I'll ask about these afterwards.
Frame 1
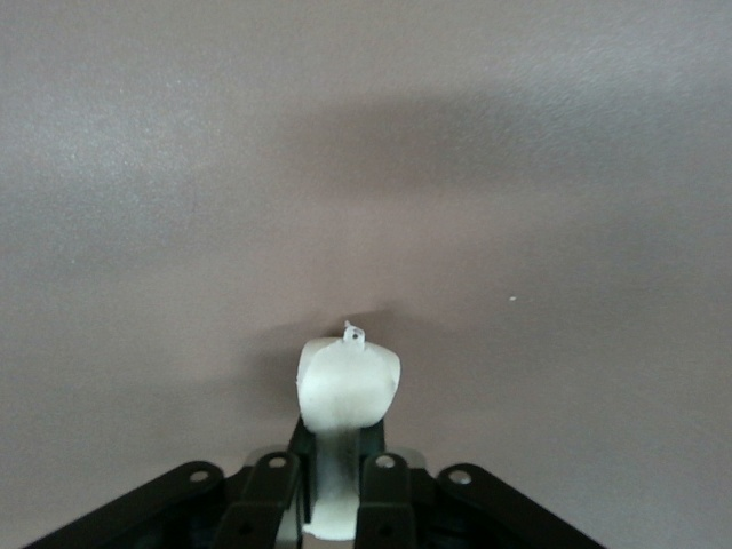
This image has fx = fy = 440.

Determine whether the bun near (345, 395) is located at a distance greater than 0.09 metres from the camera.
Yes
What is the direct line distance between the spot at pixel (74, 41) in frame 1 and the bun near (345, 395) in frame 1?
It's about 0.140 metres.
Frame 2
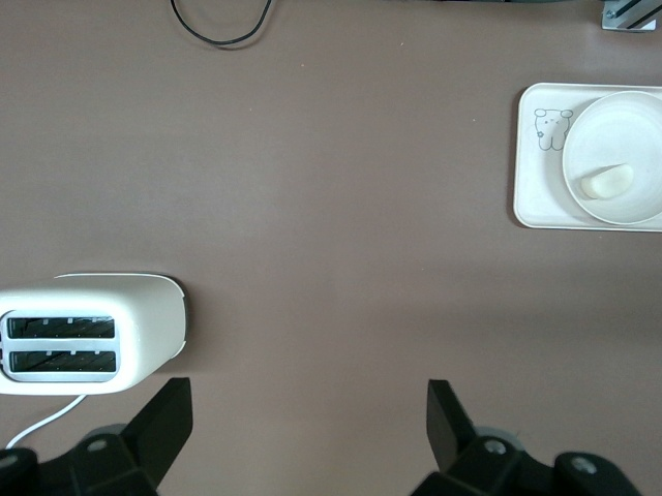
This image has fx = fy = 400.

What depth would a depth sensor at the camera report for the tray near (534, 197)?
0.622 metres, roughly.
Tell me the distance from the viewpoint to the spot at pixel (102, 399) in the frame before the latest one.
The camera is 0.174 metres from the spot at pixel (102, 399) in the frame before the latest one.
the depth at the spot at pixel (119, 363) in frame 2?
I'd say 0.486 metres.
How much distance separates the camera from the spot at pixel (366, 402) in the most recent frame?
0.646 metres, roughly.
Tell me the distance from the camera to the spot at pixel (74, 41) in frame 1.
The camera is 0.138 metres from the spot at pixel (74, 41) in frame 1.
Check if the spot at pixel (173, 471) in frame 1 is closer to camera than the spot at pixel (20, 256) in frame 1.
Yes
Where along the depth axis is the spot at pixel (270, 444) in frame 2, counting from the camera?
It's roughly 0.651 metres from the lens.
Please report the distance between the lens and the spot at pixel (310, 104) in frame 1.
The depth is 0.147 metres.
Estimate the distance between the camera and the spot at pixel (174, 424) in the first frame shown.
0.179 metres.
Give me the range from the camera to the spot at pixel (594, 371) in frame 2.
Around 0.644 metres.
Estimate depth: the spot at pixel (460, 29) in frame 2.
The depth is 0.610 metres.
